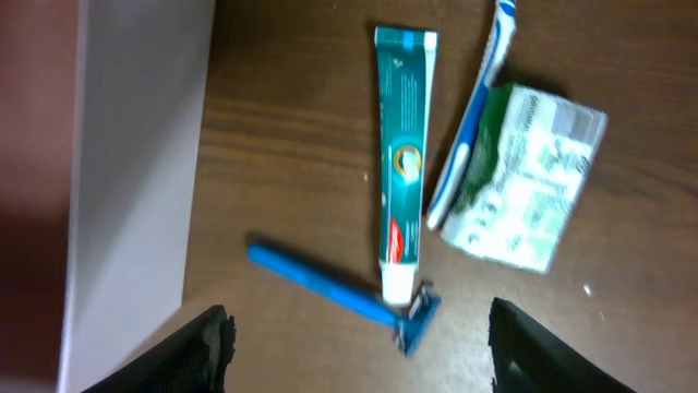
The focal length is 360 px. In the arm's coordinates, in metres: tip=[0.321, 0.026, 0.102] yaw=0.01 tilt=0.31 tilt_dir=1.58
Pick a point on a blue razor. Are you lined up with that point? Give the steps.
Blue razor: pixel (410, 323)
Spot straight below the gripper: (346, 232)
Error right in the image ~ 0.038 m
Error up in the image ~ -0.052 m
Image right, in the arm's axes = (cos(yaw), sin(yaw)) = (cos(0.01), sin(0.01)) = (1.000, 0.010)
Image up, in the arm's axes = (-sin(yaw), cos(yaw)) = (-0.010, 1.000)
Move = error right * image right + error up * image up = 0.038 * (1.000, 0.010) + (-0.052) * (-0.010, 1.000) = (0.039, -0.052) m
New position = tip + move = (0.321, 0.026) + (0.039, -0.052) = (0.360, -0.026) m
Length of the move = sqrt(0.039**2 + (-0.052)**2) = 0.065 m
Lined up (within 0.02 m)? 0.065 >= 0.02, so no
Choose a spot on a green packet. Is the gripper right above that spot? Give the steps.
Green packet: pixel (541, 131)
Spot straight below the gripper: (346, 232)
Error right in the image ~ 0.093 m
Error up in the image ~ 0.057 m
Image right, in the arm's axes = (cos(yaw), sin(yaw)) = (cos(0.01), sin(0.01)) = (1.000, 0.010)
Image up, in the arm's axes = (-sin(yaw), cos(yaw)) = (-0.010, 1.000)
Move = error right * image right + error up * image up = 0.093 * (1.000, 0.010) + 0.057 * (-0.010, 1.000) = (0.092, 0.058) m
New position = tip + move = (0.321, 0.026) + (0.092, 0.058) = (0.413, 0.084) m
Length of the move = sqrt(0.092**2 + 0.058**2) = 0.109 m
Lined up (within 0.02 m)? 0.109 >= 0.02, so no
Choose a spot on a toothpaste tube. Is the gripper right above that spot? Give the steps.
Toothpaste tube: pixel (406, 47)
Spot straight below the gripper: (346, 232)
Error right in the image ~ 0.030 m
Error up in the image ~ 0.102 m
Image right, in the arm's axes = (cos(yaw), sin(yaw)) = (cos(0.01), sin(0.01)) = (1.000, 0.010)
Image up, in the arm's axes = (-sin(yaw), cos(yaw)) = (-0.010, 1.000)
Move = error right * image right + error up * image up = 0.030 * (1.000, 0.010) + 0.102 * (-0.010, 1.000) = (0.029, 0.102) m
New position = tip + move = (0.321, 0.026) + (0.029, 0.102) = (0.350, 0.128) m
Length of the move = sqrt(0.029**2 + 0.102**2) = 0.106 m
Lined up (within 0.02 m)? 0.106 >= 0.02, so no
